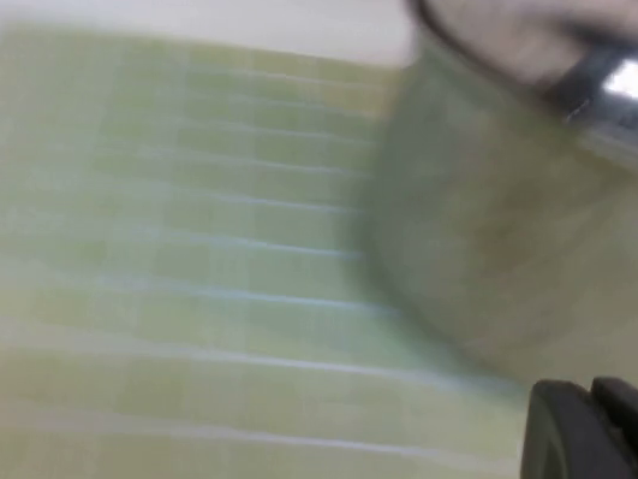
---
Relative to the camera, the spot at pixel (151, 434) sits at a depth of 29 centimetres.
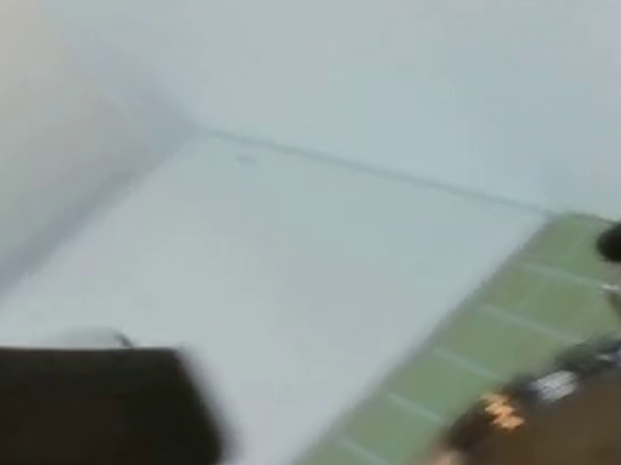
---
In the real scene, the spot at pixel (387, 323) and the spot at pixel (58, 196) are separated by 55 centimetres, point to point.
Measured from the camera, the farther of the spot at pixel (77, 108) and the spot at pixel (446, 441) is the spot at pixel (77, 108).
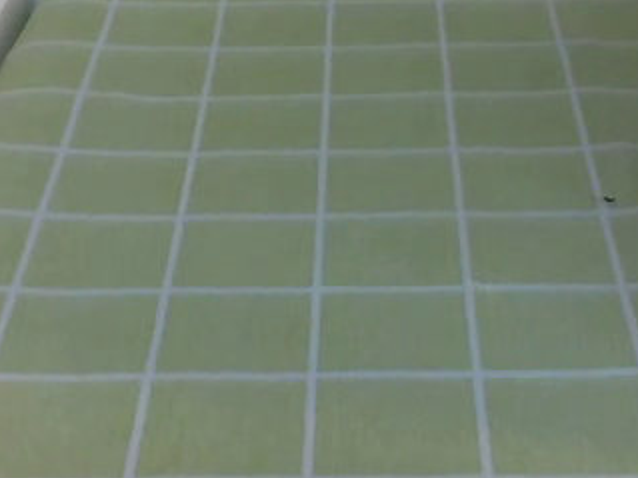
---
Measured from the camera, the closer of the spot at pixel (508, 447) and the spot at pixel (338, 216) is the spot at pixel (508, 447).
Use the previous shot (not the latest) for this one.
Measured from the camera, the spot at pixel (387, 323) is 91 centimetres away.
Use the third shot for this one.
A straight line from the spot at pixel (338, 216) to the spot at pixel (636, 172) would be 11 centimetres long.
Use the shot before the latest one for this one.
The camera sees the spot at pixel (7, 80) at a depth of 130 centimetres.
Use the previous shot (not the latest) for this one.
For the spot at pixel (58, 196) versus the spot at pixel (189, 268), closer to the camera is the spot at pixel (189, 268).
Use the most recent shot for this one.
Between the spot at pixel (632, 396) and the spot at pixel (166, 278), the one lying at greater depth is the spot at pixel (166, 278).
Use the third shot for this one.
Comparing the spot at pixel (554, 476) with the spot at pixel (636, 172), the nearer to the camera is the spot at pixel (554, 476).
